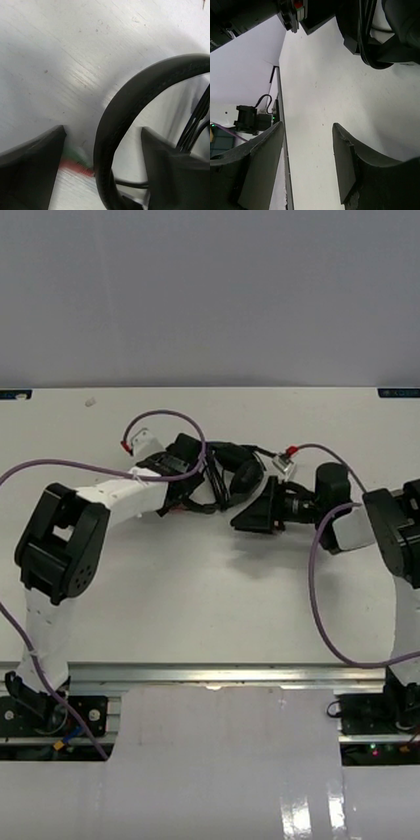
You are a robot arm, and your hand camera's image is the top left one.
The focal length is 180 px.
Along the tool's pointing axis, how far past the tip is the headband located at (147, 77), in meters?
Estimated 0.023 meters.
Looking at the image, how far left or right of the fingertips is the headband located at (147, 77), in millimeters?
Should be 35 millimeters to the right.
